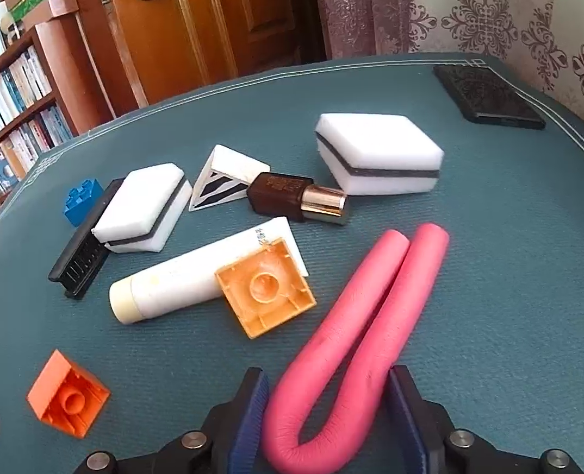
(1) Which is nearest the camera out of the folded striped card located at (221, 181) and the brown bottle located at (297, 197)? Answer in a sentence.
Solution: The brown bottle is in front.
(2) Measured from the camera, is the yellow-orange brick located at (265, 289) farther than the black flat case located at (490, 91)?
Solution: no
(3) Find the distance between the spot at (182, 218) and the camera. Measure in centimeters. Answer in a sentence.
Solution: It's 21.6cm away.
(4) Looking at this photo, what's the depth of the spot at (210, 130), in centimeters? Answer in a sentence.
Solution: Its depth is about 31.8cm.
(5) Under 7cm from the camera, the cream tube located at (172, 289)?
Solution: no
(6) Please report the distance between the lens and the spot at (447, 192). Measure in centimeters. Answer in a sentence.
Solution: That's 18.2cm.
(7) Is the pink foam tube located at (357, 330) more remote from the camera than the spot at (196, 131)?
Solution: no
